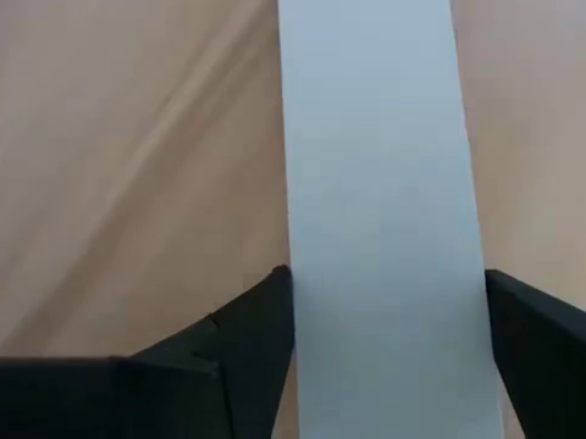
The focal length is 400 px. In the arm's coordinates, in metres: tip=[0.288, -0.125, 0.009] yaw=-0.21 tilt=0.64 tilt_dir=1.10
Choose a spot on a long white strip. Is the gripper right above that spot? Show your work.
Long white strip: at (398, 378)
Where the gripper would land: (379, 290)
Gap right in the picture ≈ 0.004 m
Gap up in the picture ≈ -0.023 m
Picture right, in the arm's axes = (cos(yaw), sin(yaw)) = (cos(-0.21), sin(-0.21)) = (0.978, -0.208)
Picture up, in the arm's axes = (-sin(yaw), cos(yaw)) = (0.208, 0.978)
Move = gap right · picture right + gap up · picture up = 0.004 · (0.978, -0.208) + (-0.023) · (0.208, 0.978) = (-0.001, -0.023) m
New position = tip + move = (0.288, -0.125) + (-0.001, -0.023) = (0.287, -0.148) m
Distance to move = √((-0.001)² + (-0.023)²) = 0.023 m
Lined up (within 0.02 m)? 0.023 ≥ 0.02, so no
